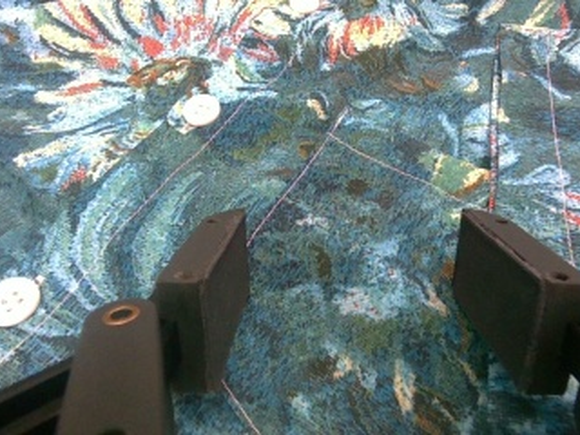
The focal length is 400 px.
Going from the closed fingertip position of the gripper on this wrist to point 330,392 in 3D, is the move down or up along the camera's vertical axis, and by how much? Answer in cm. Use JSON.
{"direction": "down", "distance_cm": 3.0}

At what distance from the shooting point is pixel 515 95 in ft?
0.414

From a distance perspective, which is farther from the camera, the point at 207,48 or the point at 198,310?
the point at 207,48

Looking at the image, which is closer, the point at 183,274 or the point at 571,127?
the point at 183,274

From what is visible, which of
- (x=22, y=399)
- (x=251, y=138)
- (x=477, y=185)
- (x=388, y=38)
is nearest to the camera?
(x=22, y=399)

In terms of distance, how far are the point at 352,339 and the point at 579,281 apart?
0.045 m

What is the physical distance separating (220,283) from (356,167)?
0.055 metres

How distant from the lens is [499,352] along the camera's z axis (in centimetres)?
7.4

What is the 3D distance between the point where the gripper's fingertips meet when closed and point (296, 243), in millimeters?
20

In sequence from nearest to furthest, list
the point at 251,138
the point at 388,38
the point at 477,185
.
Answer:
the point at 477,185 → the point at 251,138 → the point at 388,38

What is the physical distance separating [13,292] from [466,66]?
0.514 ft

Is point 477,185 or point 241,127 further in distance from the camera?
point 241,127

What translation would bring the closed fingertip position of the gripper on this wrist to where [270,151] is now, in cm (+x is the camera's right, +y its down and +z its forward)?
(-2.2, -2.6, 0.8)

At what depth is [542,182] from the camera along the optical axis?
0.329 feet

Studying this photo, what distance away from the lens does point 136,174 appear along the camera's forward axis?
0.382 ft

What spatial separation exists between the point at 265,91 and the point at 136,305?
0.094 meters

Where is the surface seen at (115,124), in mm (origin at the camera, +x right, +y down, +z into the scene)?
(-61, -33, 141)

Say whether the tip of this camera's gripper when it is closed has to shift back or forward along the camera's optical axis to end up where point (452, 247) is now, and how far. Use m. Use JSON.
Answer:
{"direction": "back", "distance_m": 0.018}

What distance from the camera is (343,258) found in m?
0.096

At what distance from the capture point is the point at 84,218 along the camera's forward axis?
106mm

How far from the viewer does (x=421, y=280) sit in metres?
0.091

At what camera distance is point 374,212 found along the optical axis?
10.1 cm

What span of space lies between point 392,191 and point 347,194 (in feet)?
0.040

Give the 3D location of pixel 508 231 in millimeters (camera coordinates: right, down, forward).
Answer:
(45, 3, 78)

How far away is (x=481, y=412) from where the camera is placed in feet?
0.251

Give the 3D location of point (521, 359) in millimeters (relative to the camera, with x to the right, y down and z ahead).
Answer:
(42, 26, 68)

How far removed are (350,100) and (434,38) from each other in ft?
0.167
